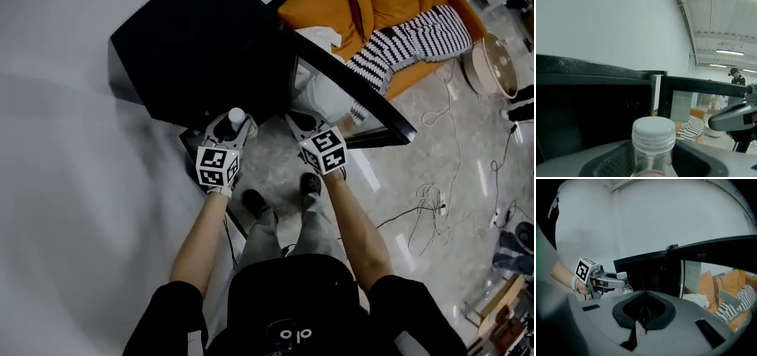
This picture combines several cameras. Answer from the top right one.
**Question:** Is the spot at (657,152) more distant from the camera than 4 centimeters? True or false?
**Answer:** True

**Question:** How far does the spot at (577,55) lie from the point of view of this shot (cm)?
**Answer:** ~39.7 centimeters

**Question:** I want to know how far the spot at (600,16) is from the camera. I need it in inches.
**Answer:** ~17.8 inches

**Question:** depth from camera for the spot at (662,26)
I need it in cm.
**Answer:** ~116.5 centimeters

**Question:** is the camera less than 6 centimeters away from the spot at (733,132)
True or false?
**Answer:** False

